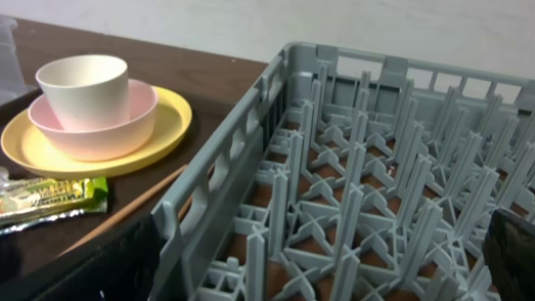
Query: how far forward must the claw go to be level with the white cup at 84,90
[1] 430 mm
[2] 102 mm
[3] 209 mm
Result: 3
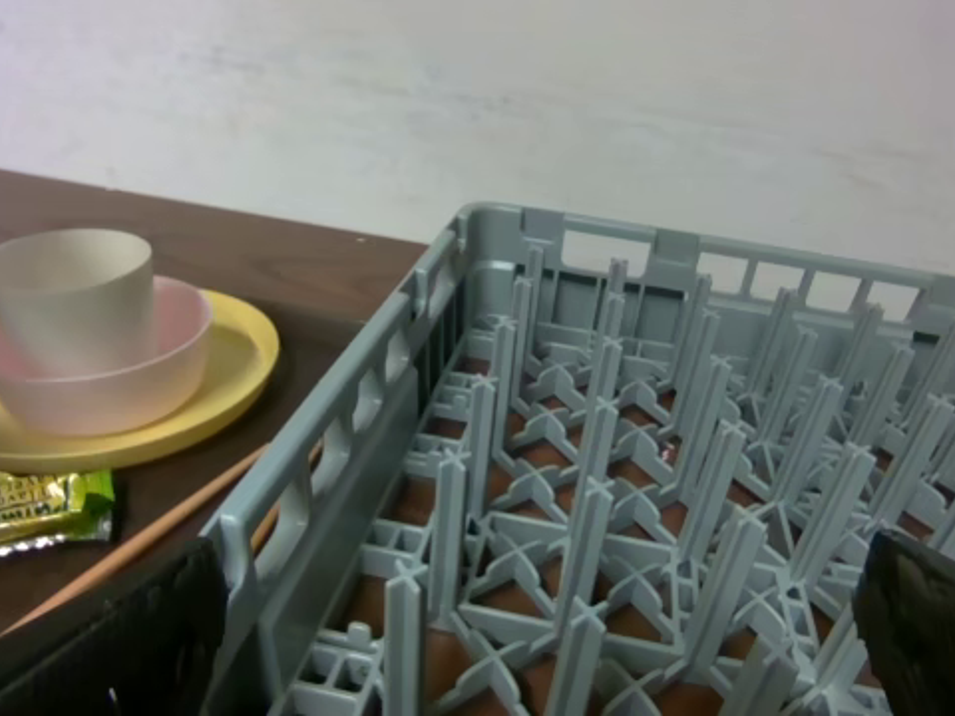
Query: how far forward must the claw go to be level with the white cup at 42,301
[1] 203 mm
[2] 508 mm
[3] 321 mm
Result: 1
